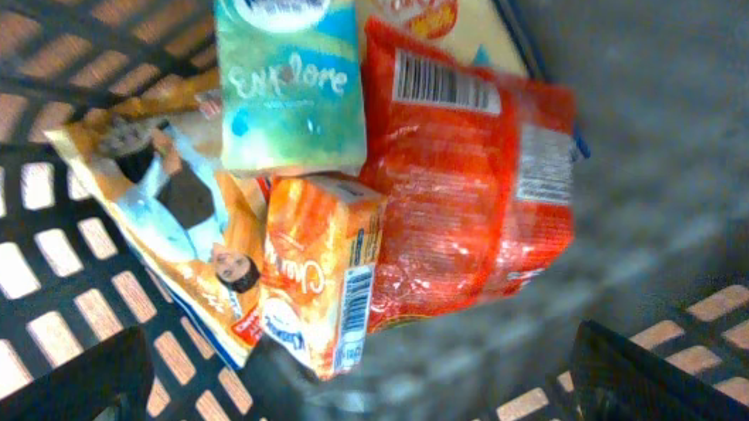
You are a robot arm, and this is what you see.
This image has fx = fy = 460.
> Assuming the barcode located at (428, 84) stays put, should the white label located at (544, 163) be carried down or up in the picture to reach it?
up
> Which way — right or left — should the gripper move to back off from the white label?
left
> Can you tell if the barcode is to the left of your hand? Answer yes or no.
no
